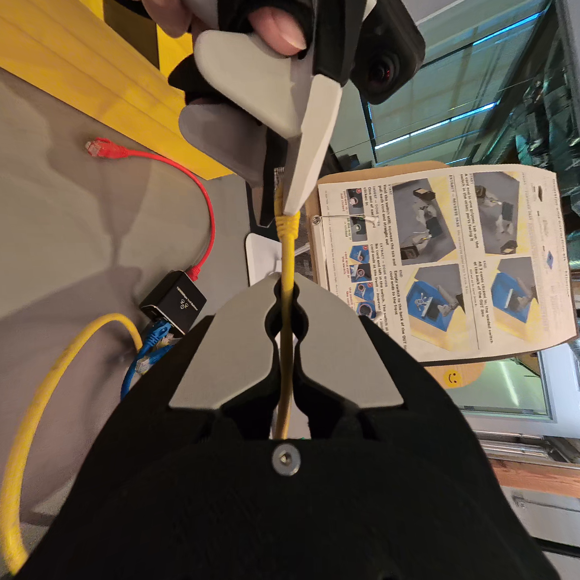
From the viewpoint of this photo, the instruction board @ column 439, row 266 is 14.2 inches away.
From the viewpoint of this photo, the spot at column 191, row 123 is 4.9 inches away.
From the viewpoint of this photo, the yellow bin @ column 78, row 62 is 6.9 inches away.
From the viewpoint of this photo, the spot at column 142, row 505 is 1.7 inches away.
From the viewpoint of this photo, the switch @ column 174, row 302 is 10.3 inches away.
From the viewpoint of this photo, the spot at column 51, row 317 is 7.4 inches away.
The difference in camera distance, the spot at column 501, row 346 minus the spot at column 22, row 230, is 6.8 inches.
Seen from the camera, the spot at column 531, row 281 lies at a depth of 14.4 inches.
